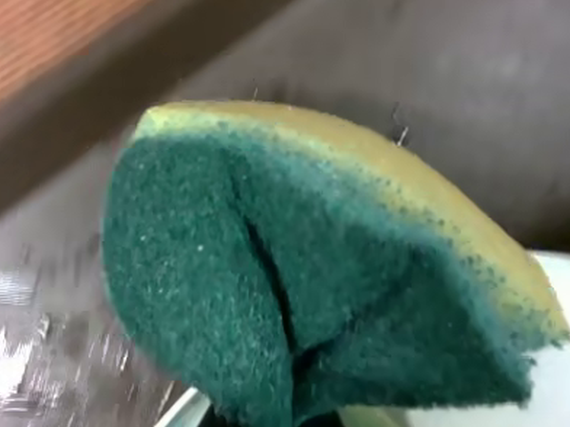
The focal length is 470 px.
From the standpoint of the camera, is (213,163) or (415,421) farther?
(415,421)

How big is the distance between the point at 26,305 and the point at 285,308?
68 mm

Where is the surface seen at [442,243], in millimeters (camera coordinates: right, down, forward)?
(22, 4, 67)

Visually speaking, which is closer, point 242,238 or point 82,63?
point 242,238

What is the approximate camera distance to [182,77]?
109 millimetres

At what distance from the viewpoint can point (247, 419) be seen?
68 millimetres

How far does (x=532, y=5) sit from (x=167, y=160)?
0.342ft

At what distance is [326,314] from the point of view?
7.0 centimetres

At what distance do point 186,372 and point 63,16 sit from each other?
8.6cm

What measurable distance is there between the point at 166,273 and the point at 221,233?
0.011 m

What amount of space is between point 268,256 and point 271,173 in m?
0.012

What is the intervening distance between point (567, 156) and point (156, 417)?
0.399ft

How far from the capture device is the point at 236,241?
0.069m

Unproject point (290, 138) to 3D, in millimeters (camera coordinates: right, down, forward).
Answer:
(1, -11, 70)

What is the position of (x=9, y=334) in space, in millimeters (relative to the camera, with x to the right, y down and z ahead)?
(-63, 28, 104)

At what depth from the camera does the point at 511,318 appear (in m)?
0.065

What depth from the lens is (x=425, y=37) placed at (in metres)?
0.117

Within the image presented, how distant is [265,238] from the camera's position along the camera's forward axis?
0.232 ft

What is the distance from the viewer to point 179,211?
70mm

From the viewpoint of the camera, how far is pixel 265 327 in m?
0.069

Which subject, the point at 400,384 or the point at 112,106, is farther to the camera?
the point at 112,106
